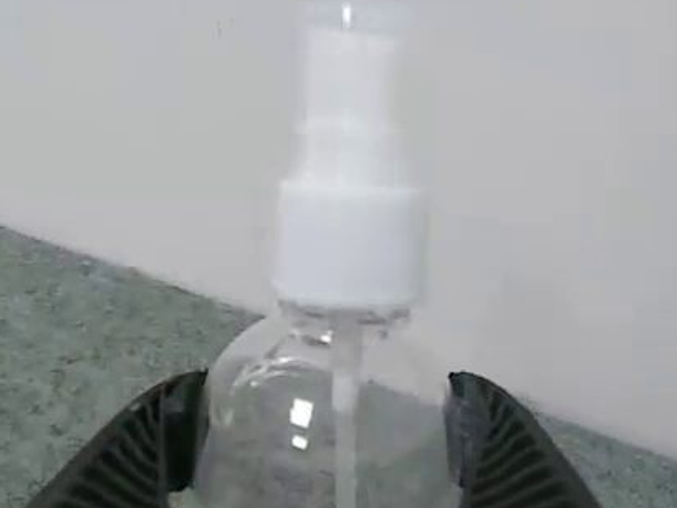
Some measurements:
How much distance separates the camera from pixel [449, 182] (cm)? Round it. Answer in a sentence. Pixel [449, 182] appears at a camera distance of 31 cm.
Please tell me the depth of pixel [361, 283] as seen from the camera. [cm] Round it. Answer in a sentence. From the viewpoint of this photo, pixel [361, 283] is 11 cm away.
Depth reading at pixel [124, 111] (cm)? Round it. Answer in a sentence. In camera coordinates, pixel [124, 111] has a depth of 34 cm.
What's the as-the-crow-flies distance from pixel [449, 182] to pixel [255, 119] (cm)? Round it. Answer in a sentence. A straight line from pixel [449, 182] to pixel [255, 119] would be 9 cm long.
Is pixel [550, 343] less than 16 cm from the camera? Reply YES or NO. NO
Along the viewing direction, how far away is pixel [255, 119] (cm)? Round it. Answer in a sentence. From where the picture was taken, pixel [255, 119] is about 33 cm away.
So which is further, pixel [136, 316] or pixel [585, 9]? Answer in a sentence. Between pixel [136, 316] and pixel [585, 9], the object deeper in the scene is pixel [136, 316].
